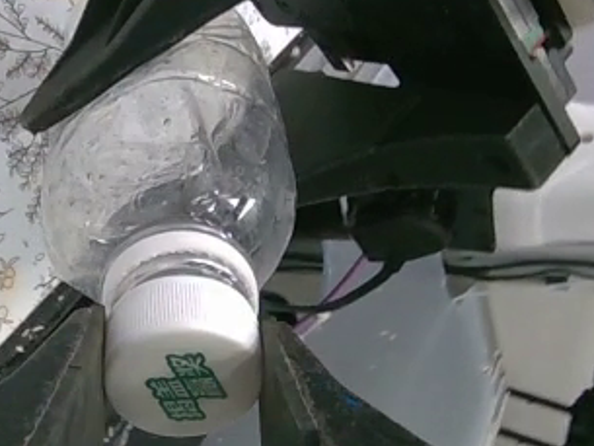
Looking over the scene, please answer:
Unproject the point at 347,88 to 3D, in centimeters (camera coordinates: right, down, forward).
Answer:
(1.4, -4.0, 23.4)

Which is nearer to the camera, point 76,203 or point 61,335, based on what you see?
point 61,335

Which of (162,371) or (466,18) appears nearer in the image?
(162,371)

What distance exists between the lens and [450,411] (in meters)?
0.793

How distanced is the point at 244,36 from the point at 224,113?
43 millimetres

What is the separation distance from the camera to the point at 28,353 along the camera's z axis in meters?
0.314

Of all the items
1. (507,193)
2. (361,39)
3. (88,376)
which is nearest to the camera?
(88,376)

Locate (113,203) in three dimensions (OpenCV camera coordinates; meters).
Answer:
(-0.040, -0.004, 0.163)

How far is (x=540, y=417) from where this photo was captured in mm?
2245

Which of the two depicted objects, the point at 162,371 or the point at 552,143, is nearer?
the point at 162,371

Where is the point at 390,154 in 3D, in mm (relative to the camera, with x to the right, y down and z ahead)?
(24, -18, 206)

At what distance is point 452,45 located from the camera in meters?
0.191

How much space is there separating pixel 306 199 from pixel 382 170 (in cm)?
2.5

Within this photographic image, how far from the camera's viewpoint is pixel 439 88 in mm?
208

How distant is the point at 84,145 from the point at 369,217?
235 millimetres

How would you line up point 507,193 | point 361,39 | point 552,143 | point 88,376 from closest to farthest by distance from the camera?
point 88,376 → point 552,143 → point 361,39 → point 507,193

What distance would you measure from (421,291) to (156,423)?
59.4 cm

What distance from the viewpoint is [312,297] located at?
530 millimetres

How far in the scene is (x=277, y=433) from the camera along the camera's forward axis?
115mm

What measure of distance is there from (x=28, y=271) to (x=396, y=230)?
0.181 meters

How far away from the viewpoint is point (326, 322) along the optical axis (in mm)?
555

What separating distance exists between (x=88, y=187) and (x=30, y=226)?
0.159 metres

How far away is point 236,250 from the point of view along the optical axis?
15.2 cm
